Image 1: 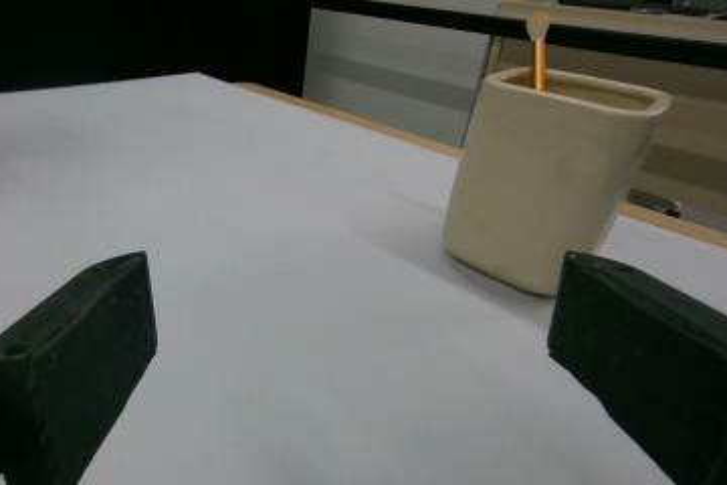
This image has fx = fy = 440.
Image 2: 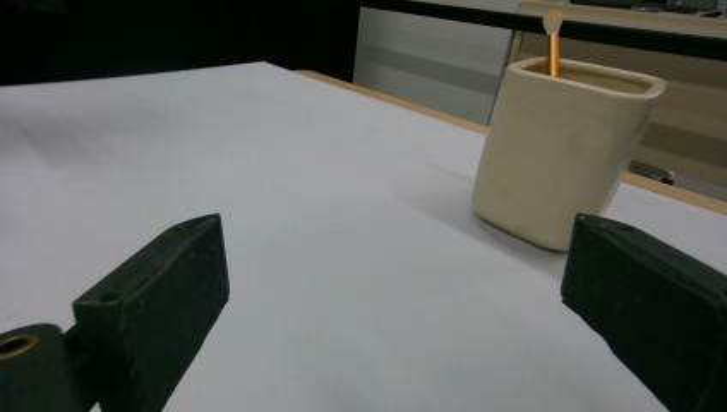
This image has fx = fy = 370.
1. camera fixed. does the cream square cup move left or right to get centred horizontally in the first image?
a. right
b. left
b
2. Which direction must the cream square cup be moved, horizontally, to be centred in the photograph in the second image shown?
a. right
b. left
b
